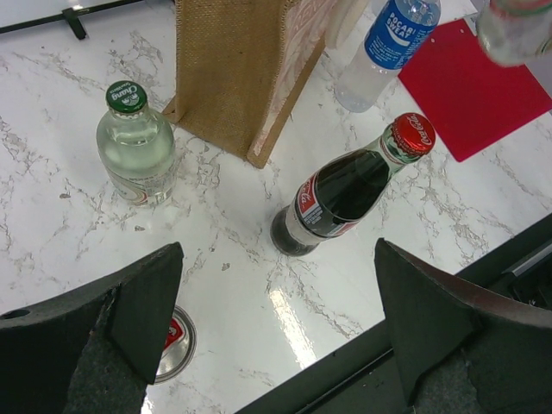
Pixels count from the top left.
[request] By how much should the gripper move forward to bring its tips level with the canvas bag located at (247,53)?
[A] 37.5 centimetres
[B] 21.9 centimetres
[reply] B
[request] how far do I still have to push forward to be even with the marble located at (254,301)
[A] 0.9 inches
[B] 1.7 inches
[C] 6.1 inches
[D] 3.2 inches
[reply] D
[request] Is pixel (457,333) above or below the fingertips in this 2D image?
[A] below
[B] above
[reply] A
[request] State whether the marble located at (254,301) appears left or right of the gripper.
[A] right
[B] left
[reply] B
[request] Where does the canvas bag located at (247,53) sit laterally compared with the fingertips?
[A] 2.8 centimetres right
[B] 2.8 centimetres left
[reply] B
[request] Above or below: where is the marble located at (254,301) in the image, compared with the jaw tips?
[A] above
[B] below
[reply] B
